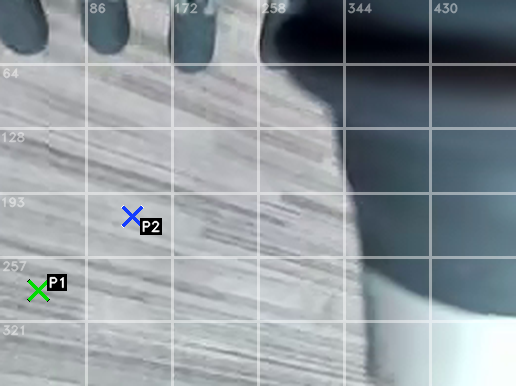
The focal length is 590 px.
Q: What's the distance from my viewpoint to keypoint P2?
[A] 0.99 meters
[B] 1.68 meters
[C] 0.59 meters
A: C
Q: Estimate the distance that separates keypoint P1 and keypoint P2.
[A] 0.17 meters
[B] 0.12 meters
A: B
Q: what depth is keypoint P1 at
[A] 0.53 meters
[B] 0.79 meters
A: A
